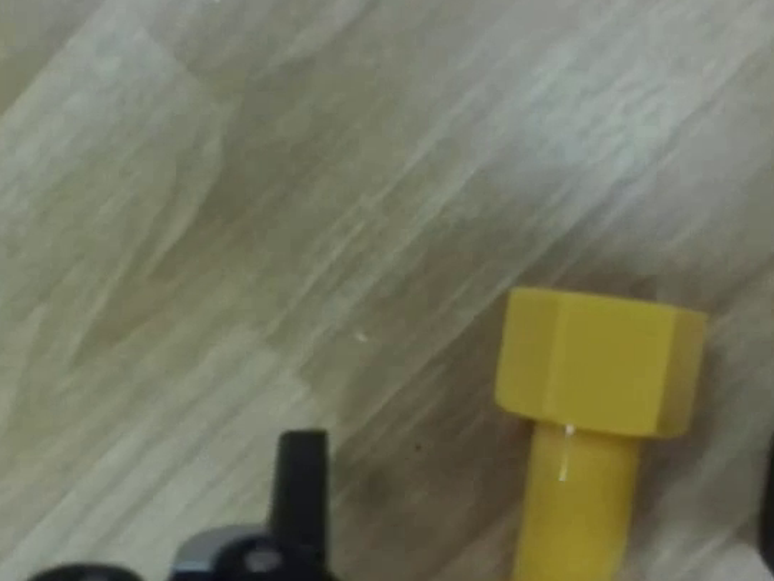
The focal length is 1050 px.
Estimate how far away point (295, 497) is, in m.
0.14
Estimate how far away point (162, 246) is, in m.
0.18
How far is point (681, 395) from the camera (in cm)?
15.2
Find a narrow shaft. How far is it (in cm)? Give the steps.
Location: (584, 464)
Opposite edges: (524, 515), (627, 531)
Apparent size = sqrt((627 - 524)^2 + (531 - 515)^2) = 104 px
Physical size ≈ 1.5 cm
Distance = focal length * physical size / apparent size = 1050 * 1.5 / 104 = 15.1 cm
